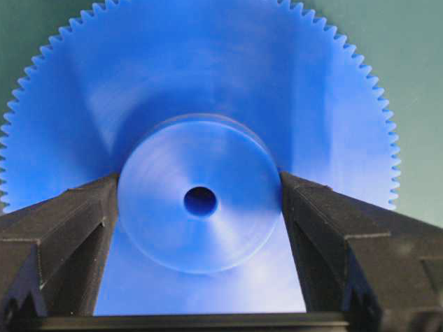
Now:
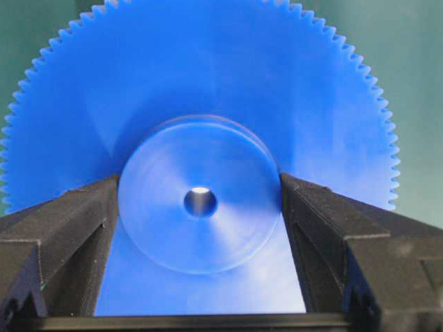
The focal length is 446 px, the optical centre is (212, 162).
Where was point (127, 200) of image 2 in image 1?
moved
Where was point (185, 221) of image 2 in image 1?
moved
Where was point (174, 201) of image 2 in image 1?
moved
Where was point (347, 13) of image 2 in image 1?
out of view
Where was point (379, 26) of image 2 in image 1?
out of view
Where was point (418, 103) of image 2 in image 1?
out of view
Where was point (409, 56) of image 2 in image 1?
out of view
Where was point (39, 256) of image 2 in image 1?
on the gripper
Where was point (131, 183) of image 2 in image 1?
moved
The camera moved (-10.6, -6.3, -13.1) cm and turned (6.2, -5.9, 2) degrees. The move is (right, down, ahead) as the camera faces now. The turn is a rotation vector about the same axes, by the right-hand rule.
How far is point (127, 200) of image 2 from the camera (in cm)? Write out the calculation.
Same point in image 1: it moved, so can't triangulate
Estimated depth ≈ 16.2 cm
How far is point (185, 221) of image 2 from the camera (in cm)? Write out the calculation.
Same point in image 1: it moved, so can't triangulate
Estimated depth ≈ 16.6 cm
